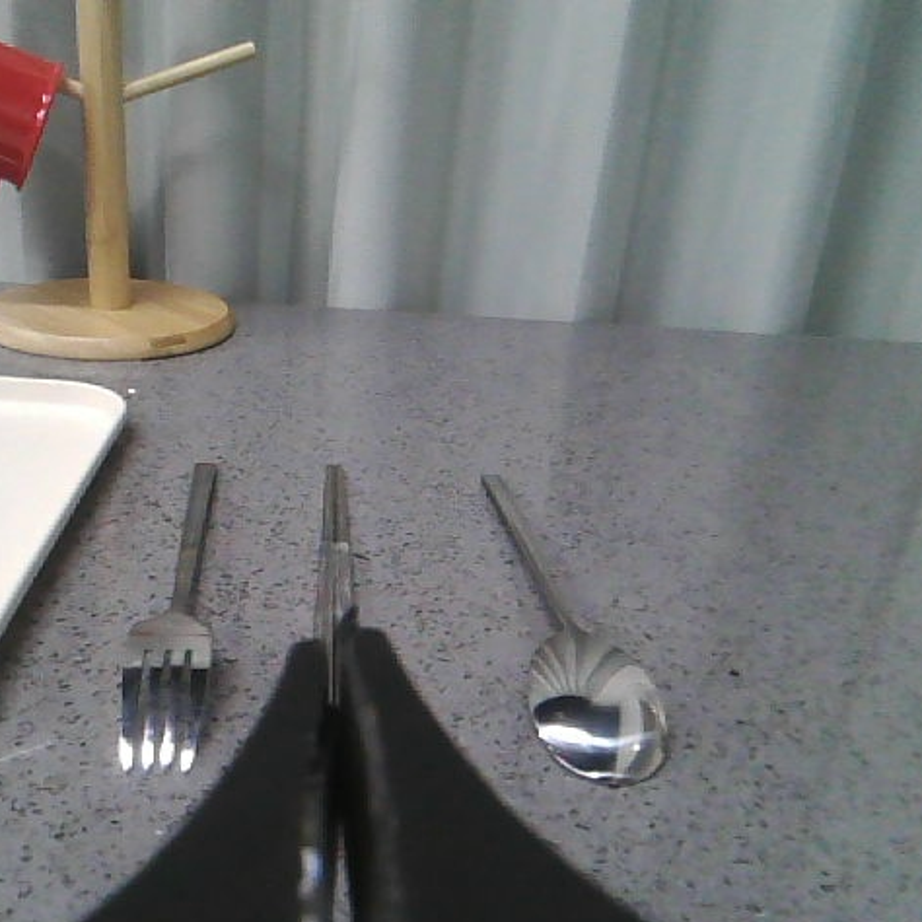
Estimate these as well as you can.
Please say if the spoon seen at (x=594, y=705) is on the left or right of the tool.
Right
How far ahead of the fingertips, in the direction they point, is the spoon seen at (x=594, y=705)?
About 12.1 centimetres
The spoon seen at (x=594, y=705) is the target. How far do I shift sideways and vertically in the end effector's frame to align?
6.9 centimetres right; 8.6 centimetres down
